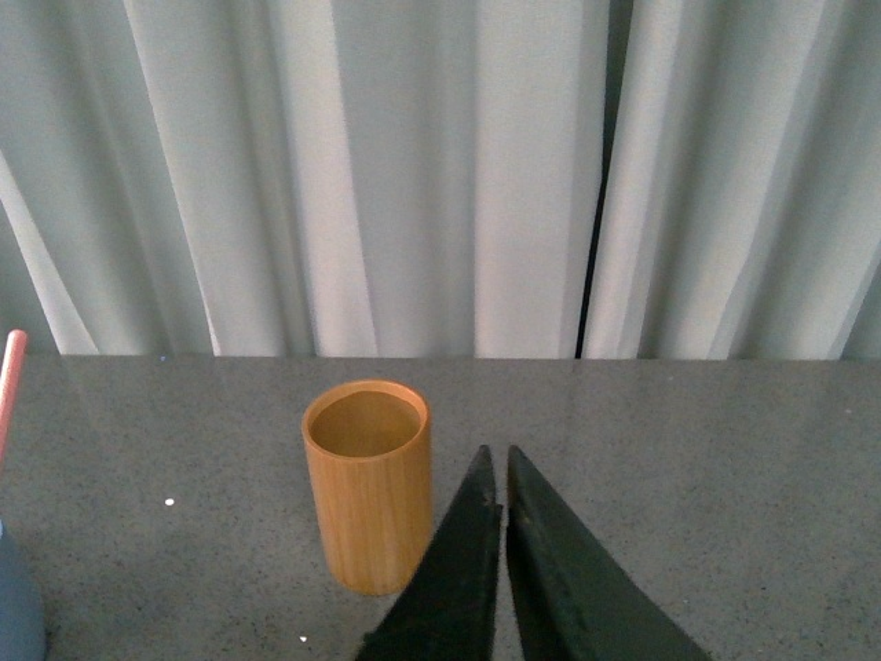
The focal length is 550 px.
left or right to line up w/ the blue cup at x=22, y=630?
That's left.

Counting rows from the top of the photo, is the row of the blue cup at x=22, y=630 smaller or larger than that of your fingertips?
The row number is larger for the blue cup at x=22, y=630.

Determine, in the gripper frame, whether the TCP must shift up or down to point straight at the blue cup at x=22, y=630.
It's down.

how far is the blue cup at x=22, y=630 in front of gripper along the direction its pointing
The blue cup at x=22, y=630: 0.118m.

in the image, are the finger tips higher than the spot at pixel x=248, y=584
Yes.

